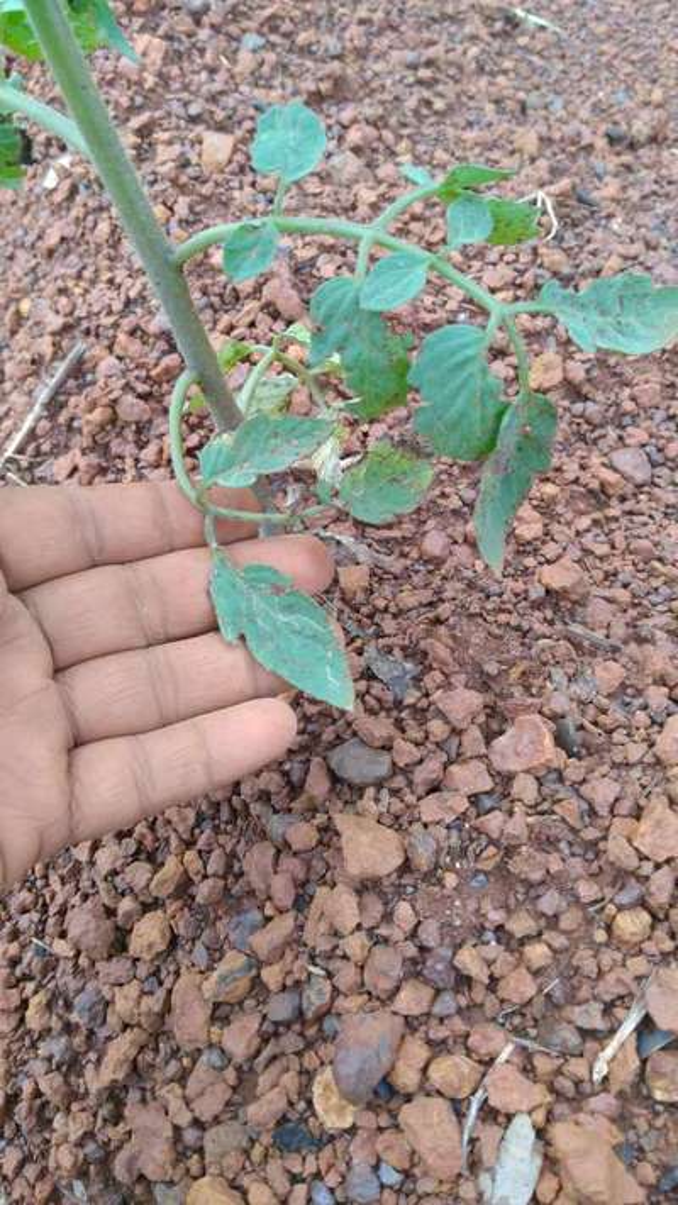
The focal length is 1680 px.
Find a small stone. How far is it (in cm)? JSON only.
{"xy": [365, 1053], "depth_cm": 49.3}
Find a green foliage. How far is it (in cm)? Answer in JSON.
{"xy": [512, 472], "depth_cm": 46.5}
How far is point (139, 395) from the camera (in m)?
0.648
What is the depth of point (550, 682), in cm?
55.7
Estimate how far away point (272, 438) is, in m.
0.487
